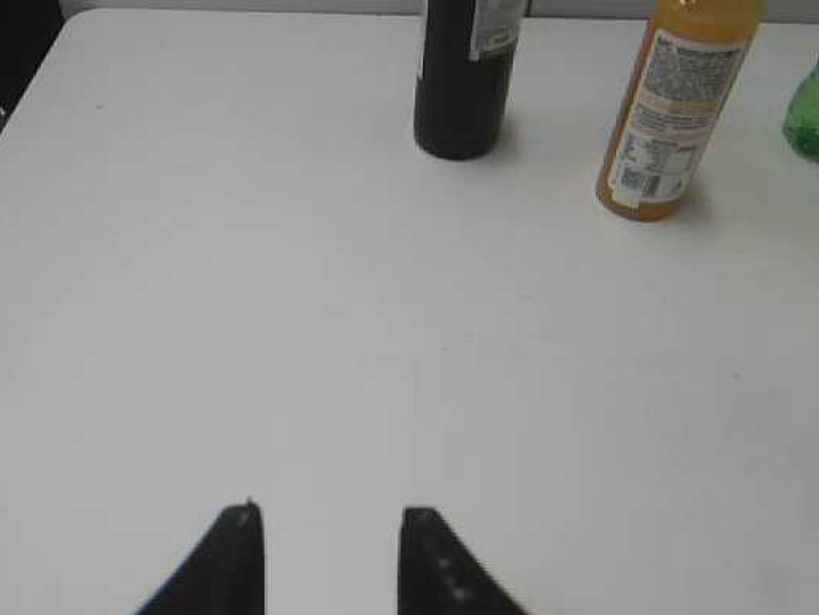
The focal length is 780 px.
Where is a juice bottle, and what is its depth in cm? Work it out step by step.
Pixel: (677, 111)
Edges: (630, 82), (718, 119)
Size in the image = sqrt((718 - 630)^2 + (119 - 82)^2) = 95 px
Real size ≈ 5.0 cm
Distance from the camera = focal length * real size / size in the image = 780 * 5.0 / 95 = 41.1 cm
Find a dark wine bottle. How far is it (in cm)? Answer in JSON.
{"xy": [469, 81], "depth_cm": 47.7}
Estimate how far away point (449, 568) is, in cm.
9.6
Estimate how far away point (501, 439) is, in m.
0.38
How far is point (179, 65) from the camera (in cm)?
60.7
